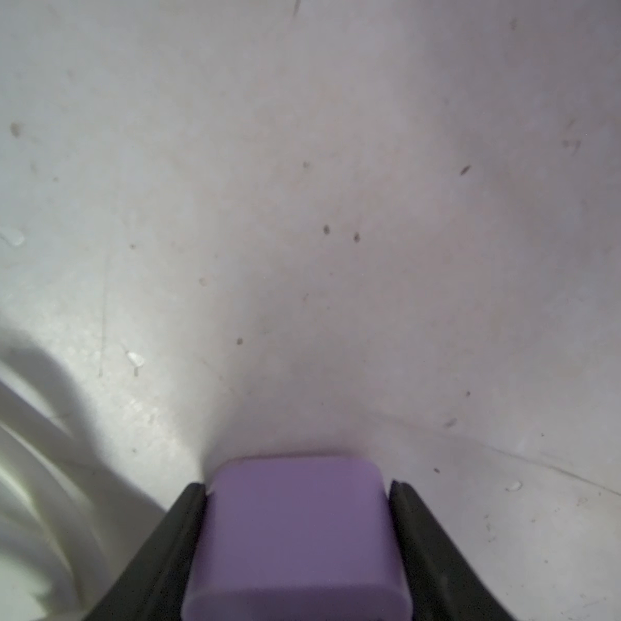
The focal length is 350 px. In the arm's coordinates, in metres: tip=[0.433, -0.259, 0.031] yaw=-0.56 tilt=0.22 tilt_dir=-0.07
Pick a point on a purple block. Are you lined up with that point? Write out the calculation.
Purple block: pixel (296, 555)
Spot straight below the gripper: (303, 503)
Error right in the picture ~ -0.005 m
Error up in the picture ~ 0.008 m, ignoring height (the point only appears below the landing spot because of the viewpoint)
Picture right, in the arm's axes = (cos(yaw), sin(yaw)) = (cos(-0.56), sin(-0.56)) = (0.847, -0.531)
Picture up, in the arm's axes = (-sin(yaw), cos(yaw)) = (0.531, 0.847)
Move = error right * picture right + error up * picture up = -0.005 * (0.847, -0.531) + 0.008 * (0.531, 0.847) = (0.000, 0.009) m
Target = tip + move = (0.433, -0.259) + (0.000, 0.009) = (0.433, -0.250) m
Length of the move = sqrt(0.000**2 + 0.009**2) = 0.009 m
Lined up (within 0.02 m)? 0.009 < 0.02, so yes
